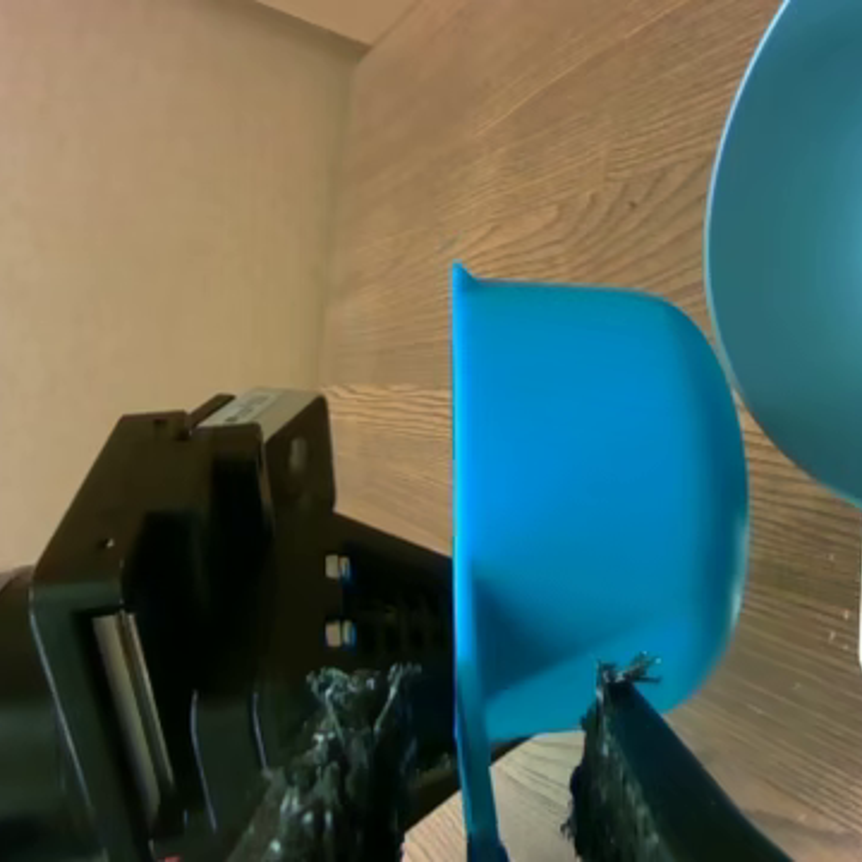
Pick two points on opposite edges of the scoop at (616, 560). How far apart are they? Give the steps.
Actual size ≈ 4.2 cm
Endpoints: (452, 562), (742, 560)
Size in the image = √((742 - 452)² + (562 - 560)²) = 290 px
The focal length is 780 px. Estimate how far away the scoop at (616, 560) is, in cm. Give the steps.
Distance = focal length × actual size / size in the image = 780 × 4.2 / 290 = 11.3 cm
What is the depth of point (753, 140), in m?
0.233
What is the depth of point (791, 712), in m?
0.314
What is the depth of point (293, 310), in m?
0.858
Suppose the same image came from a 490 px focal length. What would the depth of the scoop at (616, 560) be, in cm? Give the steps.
Distance = focal length × actual size / size in the image = 490 × 4.2 / 290 = 7.1 cm
